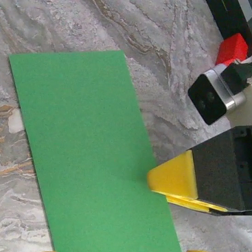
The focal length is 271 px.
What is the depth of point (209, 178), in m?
0.188
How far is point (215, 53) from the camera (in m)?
0.405
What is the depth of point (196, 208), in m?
0.233
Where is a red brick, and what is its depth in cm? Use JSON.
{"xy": [232, 50], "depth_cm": 38.7}
